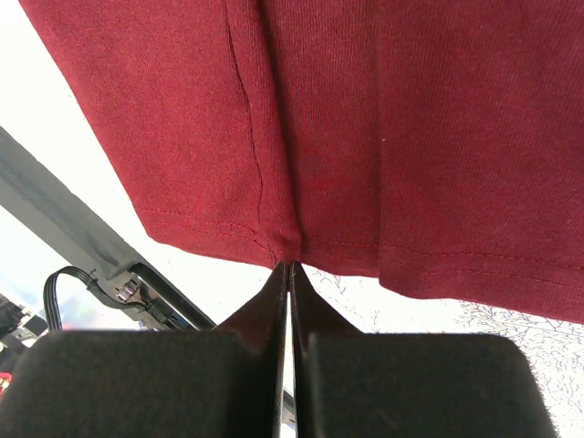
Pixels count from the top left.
**please estimate depth for pixel (132,307)
Give it in inches.**
approximately 10.8 in

**ok so pixel (298,152) and pixel (551,225), which one is further away from the camera in this shot**
pixel (298,152)

**Can you tell how far pixel (429,307) is from the camera in inches?**
approximately 5.7 in

**How far would I have to move to get from pixel (98,118) to pixel (298,152) in a straight line in inches?**
approximately 3.4 in

**Checking: how far is pixel (551,225) from pixel (331,104) in inches?**
approximately 2.7 in

**Is pixel (331,104) further back in the scene than pixel (124,173)? Reply YES or NO.**
NO

**What's the depth of pixel (98,118) in this frame in inches?**
approximately 5.7 in

